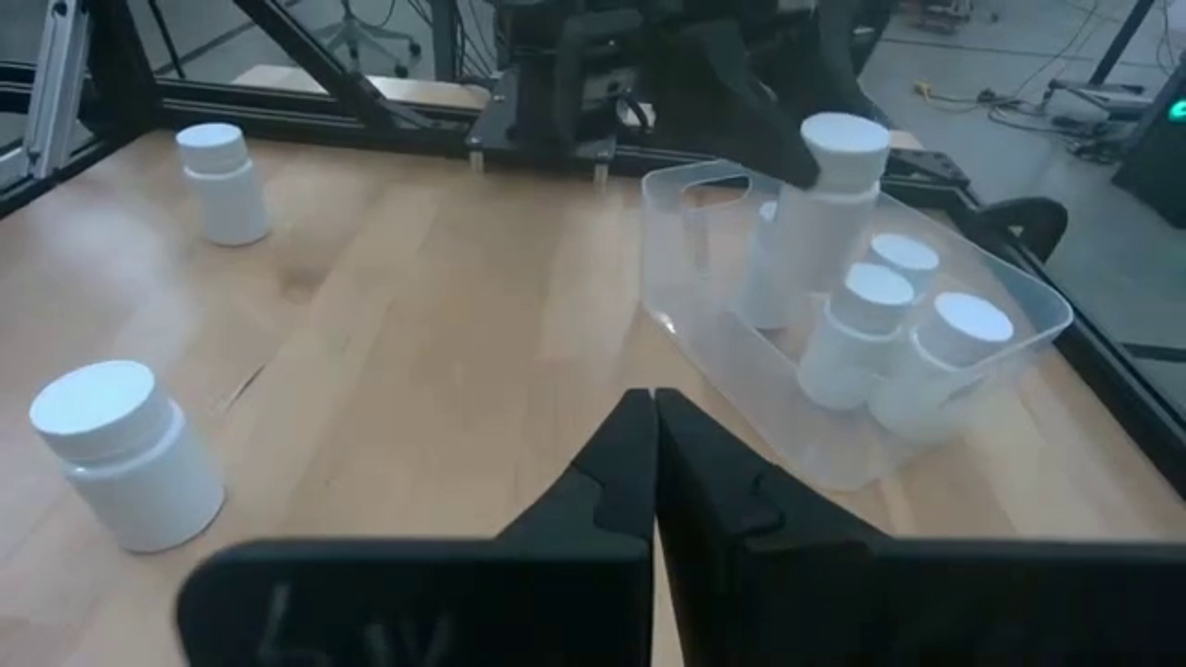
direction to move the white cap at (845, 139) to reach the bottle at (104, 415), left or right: left
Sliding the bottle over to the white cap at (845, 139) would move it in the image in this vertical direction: up.
